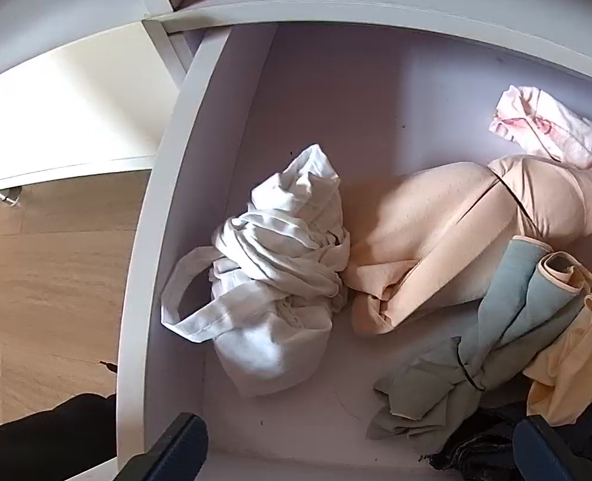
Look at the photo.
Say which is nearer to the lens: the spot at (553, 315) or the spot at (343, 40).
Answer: the spot at (553, 315)
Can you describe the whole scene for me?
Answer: An open, pale drawer is seen from above, holding several bundled pieces of fabric in white, peach, grey-green, pink and black. Some of the bundles are held with thin dark bands. A brown wood-look floor shows to the left, and dark gripper tips poke in at the bottom edge.
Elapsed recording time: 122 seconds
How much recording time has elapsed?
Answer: 122 seconds
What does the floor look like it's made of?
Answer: It looks like wood or a wood-effect material, with a brown grain.
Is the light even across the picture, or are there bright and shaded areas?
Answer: It is uneven, with bright light in some areas and shadows in others.
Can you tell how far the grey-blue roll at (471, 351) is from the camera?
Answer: about 159 mm
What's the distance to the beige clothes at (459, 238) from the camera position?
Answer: about 167 mm
